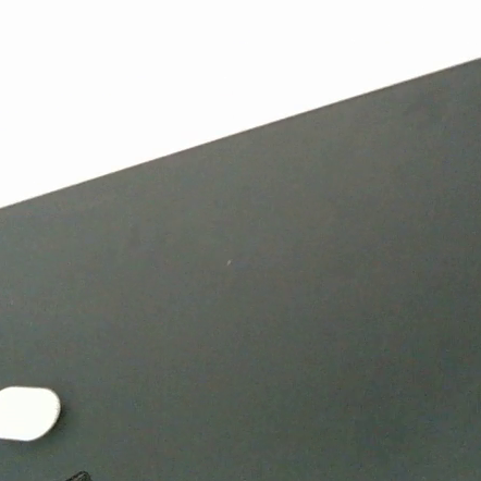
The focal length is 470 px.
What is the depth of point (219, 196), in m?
0.53
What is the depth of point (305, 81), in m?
0.60
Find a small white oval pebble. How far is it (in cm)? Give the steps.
Pixel: (23, 408)
Opposite edges: (19, 439), (23, 386)
Size in pixels = √((23 − 19)² + (439 − 386)²) = 53 px
True size ≈ 4.2 cm
Depth = focal length × true size / size in pixels = 470 × 4.2 / 53 = 37.2 cm
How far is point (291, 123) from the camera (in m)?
0.60
